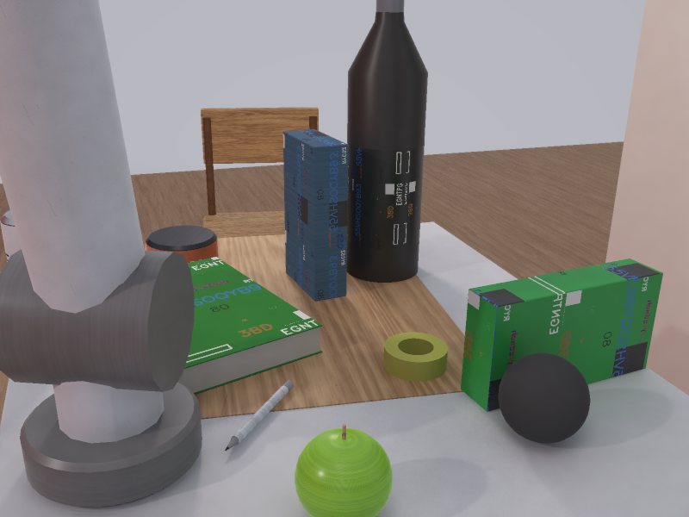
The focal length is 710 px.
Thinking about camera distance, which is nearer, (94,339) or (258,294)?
(94,339)

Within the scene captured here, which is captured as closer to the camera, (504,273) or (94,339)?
(94,339)

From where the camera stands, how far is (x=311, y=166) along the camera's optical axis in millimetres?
726

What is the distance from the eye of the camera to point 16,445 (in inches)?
20.81

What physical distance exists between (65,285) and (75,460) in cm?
11.8

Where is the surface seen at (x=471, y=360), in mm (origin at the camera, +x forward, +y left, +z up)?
(584, -104, -84)

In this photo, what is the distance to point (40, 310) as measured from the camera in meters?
0.43

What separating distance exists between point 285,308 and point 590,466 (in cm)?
31.1

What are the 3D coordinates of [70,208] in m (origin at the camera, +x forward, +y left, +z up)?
(0.398, 0.154, 0.028)

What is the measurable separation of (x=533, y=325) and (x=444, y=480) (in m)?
0.15

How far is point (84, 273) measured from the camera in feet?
1.38

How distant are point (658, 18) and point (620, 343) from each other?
119.6 cm

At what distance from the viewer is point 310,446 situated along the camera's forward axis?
447 mm

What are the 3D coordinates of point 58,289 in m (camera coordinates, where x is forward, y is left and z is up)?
(0.426, 0.171, -0.018)

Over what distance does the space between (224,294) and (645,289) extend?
1.294 ft

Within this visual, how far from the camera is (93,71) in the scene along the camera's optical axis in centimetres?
37.8

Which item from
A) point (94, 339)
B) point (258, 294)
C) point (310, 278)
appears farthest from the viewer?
point (310, 278)

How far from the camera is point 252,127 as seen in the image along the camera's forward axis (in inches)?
100.98

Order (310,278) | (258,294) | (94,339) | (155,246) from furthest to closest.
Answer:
1. (155,246)
2. (310,278)
3. (258,294)
4. (94,339)

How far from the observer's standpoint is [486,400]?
1.880 feet

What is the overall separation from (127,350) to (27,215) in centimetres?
9.8

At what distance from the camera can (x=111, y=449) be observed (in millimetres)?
467

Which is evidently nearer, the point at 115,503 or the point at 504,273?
the point at 115,503
